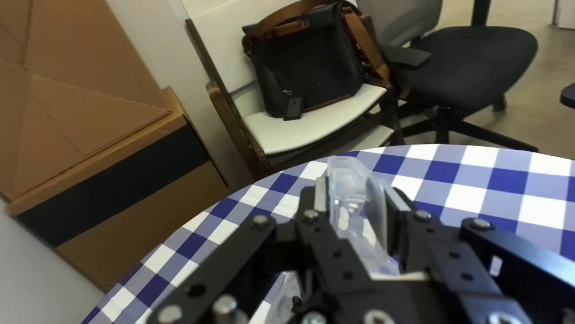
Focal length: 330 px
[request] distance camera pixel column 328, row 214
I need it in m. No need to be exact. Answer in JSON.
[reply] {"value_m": 0.13}
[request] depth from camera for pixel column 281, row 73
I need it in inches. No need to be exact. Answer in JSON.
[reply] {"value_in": 47}
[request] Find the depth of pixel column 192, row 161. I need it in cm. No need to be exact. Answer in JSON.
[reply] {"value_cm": 101}
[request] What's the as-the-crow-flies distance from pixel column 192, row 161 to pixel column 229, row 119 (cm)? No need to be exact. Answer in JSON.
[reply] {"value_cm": 18}
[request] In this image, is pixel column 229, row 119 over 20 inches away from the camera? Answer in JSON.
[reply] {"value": true}
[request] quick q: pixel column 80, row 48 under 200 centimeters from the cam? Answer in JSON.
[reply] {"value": true}
